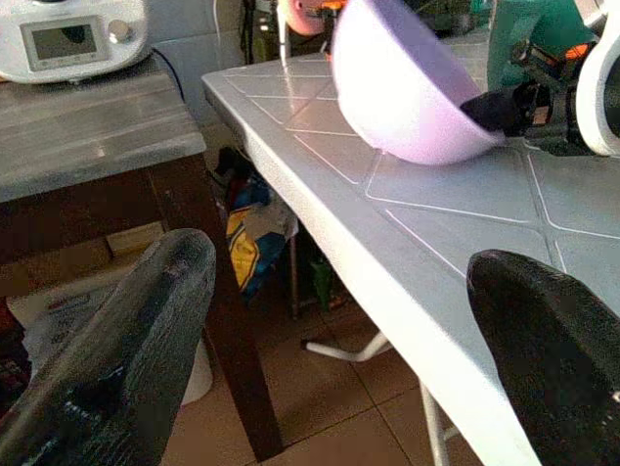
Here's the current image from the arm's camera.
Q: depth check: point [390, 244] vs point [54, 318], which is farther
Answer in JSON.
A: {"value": "point [54, 318]"}
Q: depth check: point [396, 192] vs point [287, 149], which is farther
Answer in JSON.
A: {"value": "point [287, 149]"}
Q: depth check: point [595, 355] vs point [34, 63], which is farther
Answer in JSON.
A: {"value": "point [34, 63]"}
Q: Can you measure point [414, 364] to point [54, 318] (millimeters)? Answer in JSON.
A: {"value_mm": 907}
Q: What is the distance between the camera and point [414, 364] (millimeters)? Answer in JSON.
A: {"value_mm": 205}
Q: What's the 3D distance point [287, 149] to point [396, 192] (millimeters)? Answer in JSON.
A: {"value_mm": 131}
